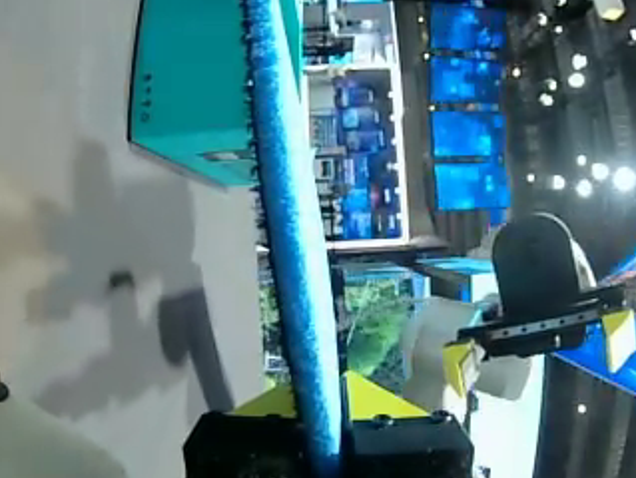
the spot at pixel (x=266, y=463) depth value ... 7 cm
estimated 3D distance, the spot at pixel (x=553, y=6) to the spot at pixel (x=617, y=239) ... 364 cm
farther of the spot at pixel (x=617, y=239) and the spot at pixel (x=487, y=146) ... the spot at pixel (x=487, y=146)
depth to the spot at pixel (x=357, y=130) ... 659 cm
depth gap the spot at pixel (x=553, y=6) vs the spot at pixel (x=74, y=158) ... 471 cm
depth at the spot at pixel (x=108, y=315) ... 32 cm
